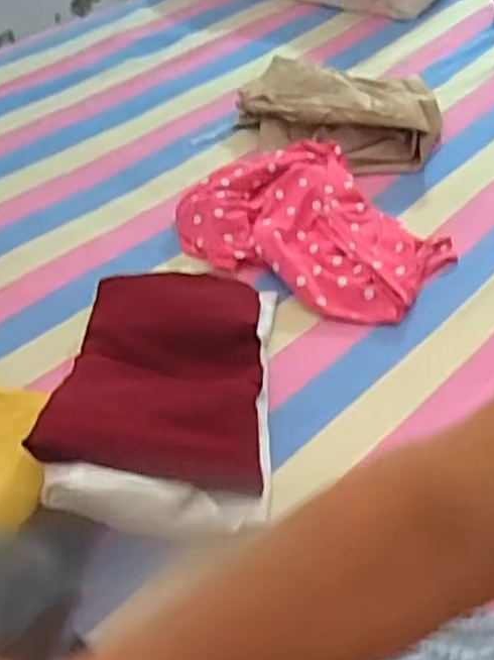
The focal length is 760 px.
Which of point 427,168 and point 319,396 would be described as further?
point 427,168

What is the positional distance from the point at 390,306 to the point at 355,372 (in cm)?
9.8

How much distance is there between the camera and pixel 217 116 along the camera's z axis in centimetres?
111.8

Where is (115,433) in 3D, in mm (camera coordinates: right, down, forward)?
(-111, 88, 667)

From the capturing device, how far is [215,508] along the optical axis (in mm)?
634

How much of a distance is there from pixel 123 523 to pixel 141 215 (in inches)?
18.91

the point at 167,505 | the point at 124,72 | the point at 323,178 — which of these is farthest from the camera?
the point at 124,72

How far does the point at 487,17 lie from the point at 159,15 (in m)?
0.60

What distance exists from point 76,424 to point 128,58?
2.783ft

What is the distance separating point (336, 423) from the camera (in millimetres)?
724

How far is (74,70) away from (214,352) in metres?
0.78

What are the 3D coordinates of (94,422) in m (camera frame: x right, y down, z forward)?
(-0.130, 0.079, 0.672)

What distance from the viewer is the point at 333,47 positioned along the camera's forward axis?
4.171 ft

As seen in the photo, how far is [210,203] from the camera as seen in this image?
3.055ft

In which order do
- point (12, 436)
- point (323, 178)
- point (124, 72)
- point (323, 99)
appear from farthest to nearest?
point (124, 72) → point (323, 99) → point (323, 178) → point (12, 436)

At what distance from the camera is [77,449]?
662 millimetres

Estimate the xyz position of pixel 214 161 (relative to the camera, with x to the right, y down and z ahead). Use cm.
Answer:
(-4.4, -23.9, 108.1)

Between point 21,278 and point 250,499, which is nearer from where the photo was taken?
point 250,499

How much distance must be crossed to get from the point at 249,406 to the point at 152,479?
11.6cm

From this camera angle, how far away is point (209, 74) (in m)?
1.31

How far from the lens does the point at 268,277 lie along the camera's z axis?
867mm

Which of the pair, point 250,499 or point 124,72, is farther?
point 124,72

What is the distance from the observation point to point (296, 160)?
0.98 metres
